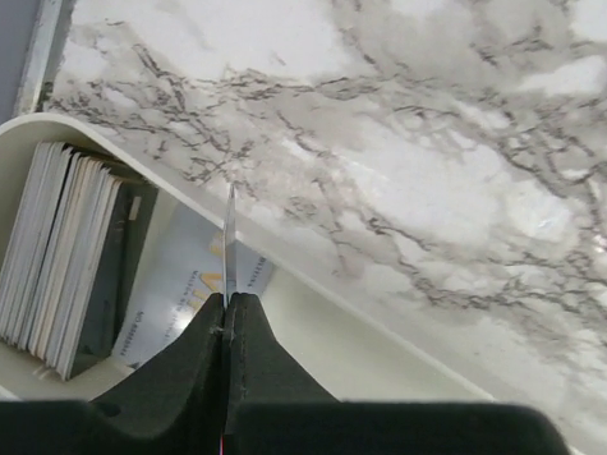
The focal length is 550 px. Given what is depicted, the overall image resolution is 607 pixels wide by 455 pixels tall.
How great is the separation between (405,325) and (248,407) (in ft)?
0.800

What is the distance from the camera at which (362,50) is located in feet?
0.885

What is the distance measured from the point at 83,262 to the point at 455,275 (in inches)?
6.63

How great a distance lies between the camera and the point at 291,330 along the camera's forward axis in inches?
10.61

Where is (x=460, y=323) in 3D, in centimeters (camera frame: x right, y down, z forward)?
(7.4, 4.6, 26.9)

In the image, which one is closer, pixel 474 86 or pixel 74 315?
pixel 74 315

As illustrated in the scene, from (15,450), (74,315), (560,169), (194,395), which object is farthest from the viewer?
(560,169)

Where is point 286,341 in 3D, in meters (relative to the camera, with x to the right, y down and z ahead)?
(-0.009, 0.056, 0.270)

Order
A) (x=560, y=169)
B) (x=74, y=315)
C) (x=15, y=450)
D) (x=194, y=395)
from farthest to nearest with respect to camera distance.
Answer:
(x=560, y=169) > (x=74, y=315) > (x=194, y=395) > (x=15, y=450)

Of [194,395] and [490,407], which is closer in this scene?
[490,407]

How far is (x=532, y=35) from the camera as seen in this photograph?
10.53 inches

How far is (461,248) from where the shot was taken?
26.8cm

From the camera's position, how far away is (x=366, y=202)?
10.62 inches

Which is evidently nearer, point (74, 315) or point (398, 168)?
point (74, 315)

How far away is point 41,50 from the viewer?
28.4cm

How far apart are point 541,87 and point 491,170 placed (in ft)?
0.146

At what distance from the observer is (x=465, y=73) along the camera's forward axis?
0.268m

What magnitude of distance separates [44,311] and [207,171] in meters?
0.102

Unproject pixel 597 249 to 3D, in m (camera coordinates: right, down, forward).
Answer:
(0.135, 0.011, 0.267)

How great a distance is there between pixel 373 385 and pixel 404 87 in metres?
0.143

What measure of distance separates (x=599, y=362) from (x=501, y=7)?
172 millimetres

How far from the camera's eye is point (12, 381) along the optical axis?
0.203m

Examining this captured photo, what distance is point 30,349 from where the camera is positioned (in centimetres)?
21.6
